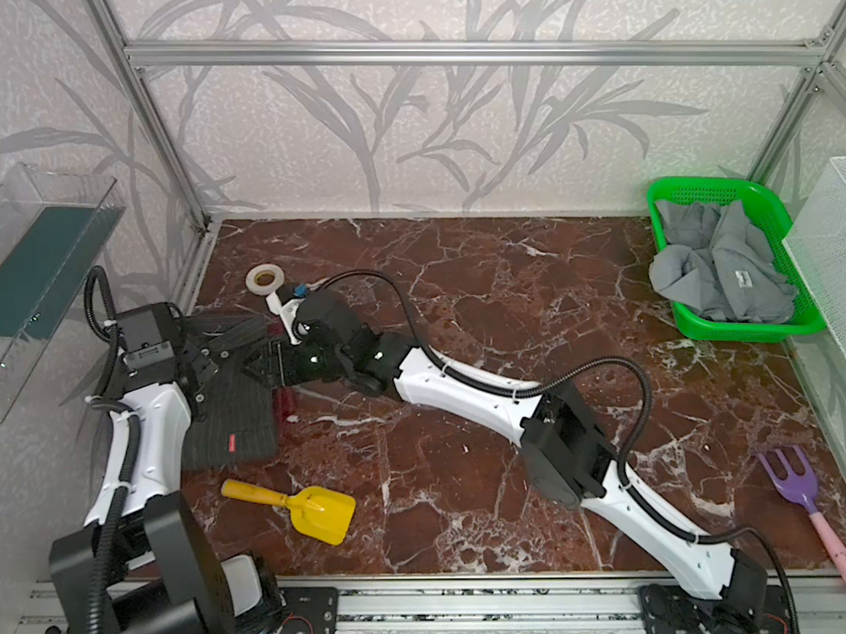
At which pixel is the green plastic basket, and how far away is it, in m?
(728, 270), 1.048 m
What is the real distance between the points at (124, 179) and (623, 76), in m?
0.93
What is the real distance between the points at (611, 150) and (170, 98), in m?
0.87
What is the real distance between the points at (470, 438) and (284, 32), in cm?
75.5
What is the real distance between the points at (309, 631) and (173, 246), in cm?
80.5
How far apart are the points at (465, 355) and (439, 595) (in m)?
0.39
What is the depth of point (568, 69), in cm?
103.0
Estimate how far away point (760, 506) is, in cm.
85.7
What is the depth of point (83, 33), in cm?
89.8
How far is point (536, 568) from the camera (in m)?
0.80
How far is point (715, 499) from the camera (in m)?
0.87
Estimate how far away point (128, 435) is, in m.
0.50
